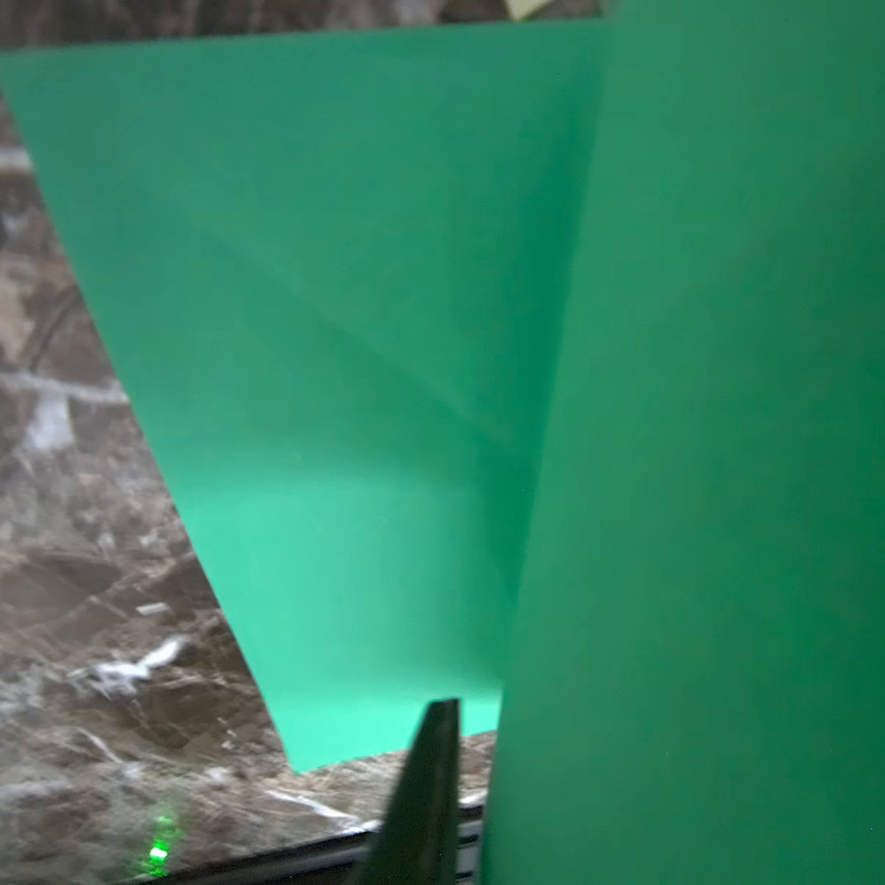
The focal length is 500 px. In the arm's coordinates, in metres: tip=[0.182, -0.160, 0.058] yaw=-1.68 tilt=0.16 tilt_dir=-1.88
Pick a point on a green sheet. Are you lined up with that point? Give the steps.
Green sheet: at (314, 198)
Spot straight below the gripper: (461, 549)
Gap right in the image ≈ -0.025 m
Gap up in the image ≈ 0.083 m
Image right, in the arm's axes = (cos(yaw), sin(yaw)) = (cos(-1.68), sin(-1.68)) = (-0.109, -0.994)
Image up, in the arm's axes = (-sin(yaw), cos(yaw)) = (0.994, -0.109)
Move = gap right × image right + gap up × image up = -0.025 × (-0.109, -0.994) + 0.083 × (0.994, -0.109) = (0.085, 0.016) m
New position = tip + move = (0.182, -0.160) + (0.085, 0.016) = (0.267, -0.144) m
Distance to move = √(0.085² + 0.016²) = 0.086 m
Lined up (within 0.02 m)? 0.086 ≥ 0.02, so no
